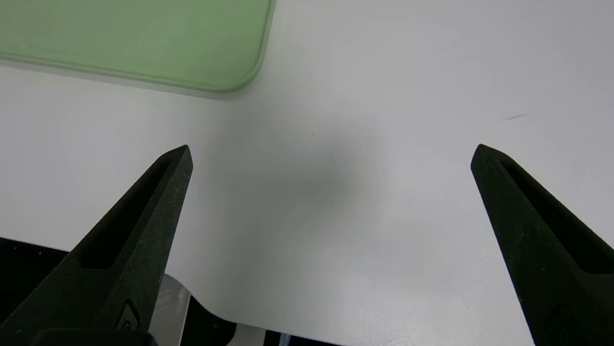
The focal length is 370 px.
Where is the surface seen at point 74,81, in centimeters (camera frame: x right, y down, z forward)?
(-19.4, -7.6, 30.0)

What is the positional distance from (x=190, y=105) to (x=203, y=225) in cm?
9.7

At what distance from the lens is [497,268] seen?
0.264 meters

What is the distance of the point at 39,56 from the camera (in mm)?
302

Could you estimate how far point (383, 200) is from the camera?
0.902ft

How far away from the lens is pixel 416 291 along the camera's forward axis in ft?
0.866

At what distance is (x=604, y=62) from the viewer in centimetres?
28.3

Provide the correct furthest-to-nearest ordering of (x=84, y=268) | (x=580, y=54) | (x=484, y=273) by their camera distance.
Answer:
(x=580, y=54), (x=484, y=273), (x=84, y=268)

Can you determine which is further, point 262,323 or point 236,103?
point 236,103

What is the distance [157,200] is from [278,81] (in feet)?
0.711

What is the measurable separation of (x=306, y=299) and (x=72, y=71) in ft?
0.873

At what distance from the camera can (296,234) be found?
274 millimetres

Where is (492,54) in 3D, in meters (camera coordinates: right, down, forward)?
(0.145, -0.092, 0.288)

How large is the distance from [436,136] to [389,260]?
0.100 metres

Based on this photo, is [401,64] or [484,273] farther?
[401,64]

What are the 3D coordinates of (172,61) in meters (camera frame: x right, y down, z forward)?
(-0.110, -0.091, 0.297)

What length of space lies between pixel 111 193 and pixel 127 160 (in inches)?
1.14

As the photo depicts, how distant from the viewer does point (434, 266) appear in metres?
0.266

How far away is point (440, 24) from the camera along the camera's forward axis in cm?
29.4

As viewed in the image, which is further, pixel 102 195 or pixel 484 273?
pixel 102 195

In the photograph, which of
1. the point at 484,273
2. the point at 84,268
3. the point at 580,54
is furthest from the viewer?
the point at 580,54

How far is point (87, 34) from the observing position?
0.304 meters

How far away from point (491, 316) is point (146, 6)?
1.186 ft
